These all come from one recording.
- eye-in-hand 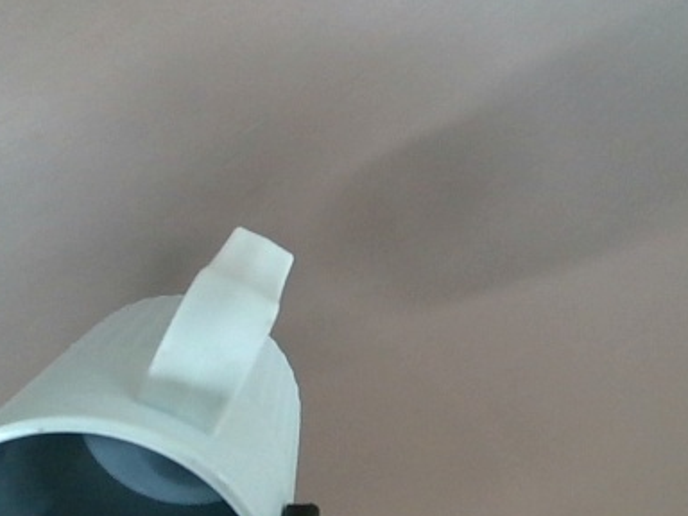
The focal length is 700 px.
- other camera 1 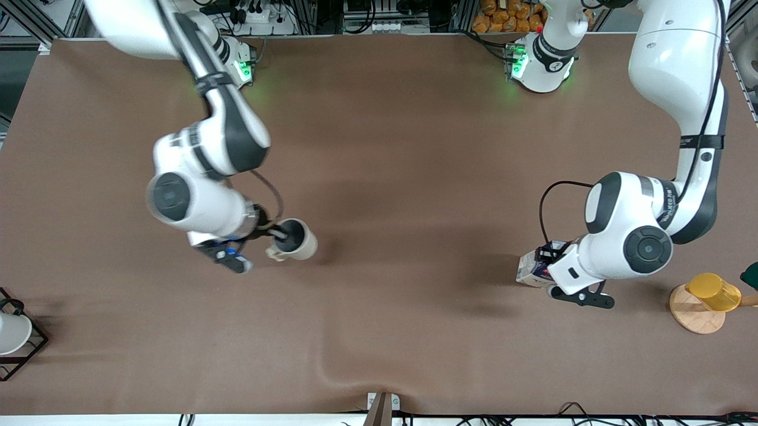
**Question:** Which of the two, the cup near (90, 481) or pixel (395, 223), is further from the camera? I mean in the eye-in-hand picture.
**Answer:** pixel (395, 223)

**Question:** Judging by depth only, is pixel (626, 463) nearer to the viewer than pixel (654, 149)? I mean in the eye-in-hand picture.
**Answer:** Nope

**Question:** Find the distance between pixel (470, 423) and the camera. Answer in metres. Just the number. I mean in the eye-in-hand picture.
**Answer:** 0.372

